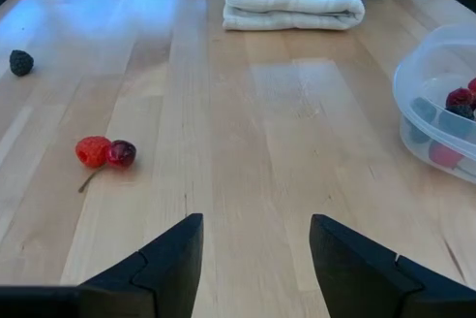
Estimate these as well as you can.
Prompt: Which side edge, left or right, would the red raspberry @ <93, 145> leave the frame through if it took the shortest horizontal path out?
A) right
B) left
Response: B)

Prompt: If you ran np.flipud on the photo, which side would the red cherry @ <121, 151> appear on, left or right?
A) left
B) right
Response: A)

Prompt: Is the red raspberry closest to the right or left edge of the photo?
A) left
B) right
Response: A)

